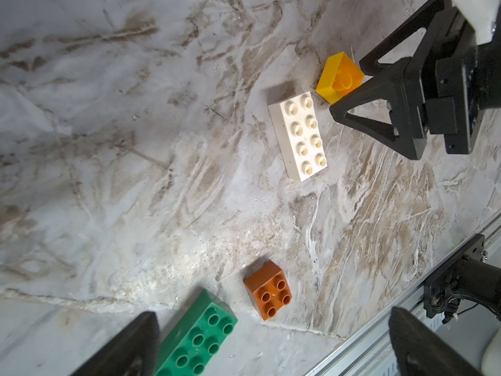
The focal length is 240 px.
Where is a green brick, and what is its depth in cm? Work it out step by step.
Position in the image: (190, 346)
Edge pixels: (171, 331), (209, 359)
Size in pixels = √((209 − 171)² + (359 − 331)²) = 47 px
Physical size ≈ 3.6 cm
Distance = focal length × physical size ÷ size in pixels = 240 × 3.6 ÷ 47 = 18.4 cm
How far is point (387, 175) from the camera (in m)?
0.302
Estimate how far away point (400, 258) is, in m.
0.345
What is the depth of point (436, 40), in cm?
14.5
